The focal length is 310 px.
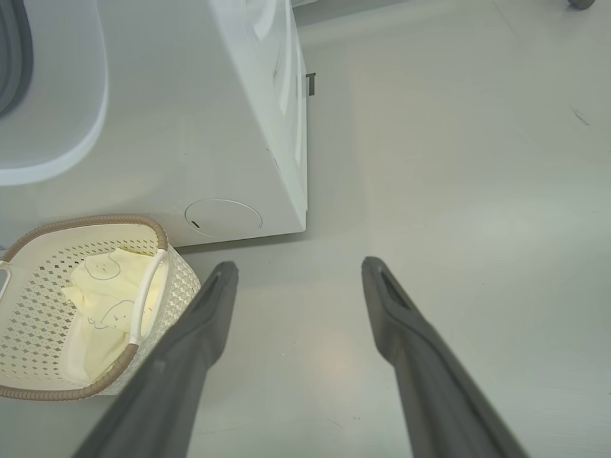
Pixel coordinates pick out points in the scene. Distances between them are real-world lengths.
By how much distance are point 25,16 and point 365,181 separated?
47.0 centimetres

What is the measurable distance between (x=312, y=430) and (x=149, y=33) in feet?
1.45

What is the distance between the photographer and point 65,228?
0.46 meters

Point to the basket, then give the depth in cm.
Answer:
(31, 331), 46.7 cm

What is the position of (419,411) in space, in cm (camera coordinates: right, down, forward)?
(2.5, 4.0, 6.5)

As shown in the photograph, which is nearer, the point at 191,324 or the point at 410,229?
the point at 191,324

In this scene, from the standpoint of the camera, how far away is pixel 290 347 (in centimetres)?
43.6

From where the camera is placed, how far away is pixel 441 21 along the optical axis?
2.596 ft

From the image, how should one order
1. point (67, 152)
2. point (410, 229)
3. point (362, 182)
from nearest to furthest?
point (67, 152) → point (410, 229) → point (362, 182)

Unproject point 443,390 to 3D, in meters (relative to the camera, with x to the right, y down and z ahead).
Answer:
(0.029, 0.034, 0.064)

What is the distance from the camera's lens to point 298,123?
1.850 ft

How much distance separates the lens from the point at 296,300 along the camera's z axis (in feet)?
1.55

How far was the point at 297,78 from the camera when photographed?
2.043ft

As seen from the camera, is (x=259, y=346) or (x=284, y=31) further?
(x=284, y=31)

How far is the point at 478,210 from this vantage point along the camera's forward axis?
491 mm

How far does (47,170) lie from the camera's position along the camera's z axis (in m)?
0.38

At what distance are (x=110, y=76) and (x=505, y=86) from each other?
0.67 metres

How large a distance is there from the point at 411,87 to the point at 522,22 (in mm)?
312
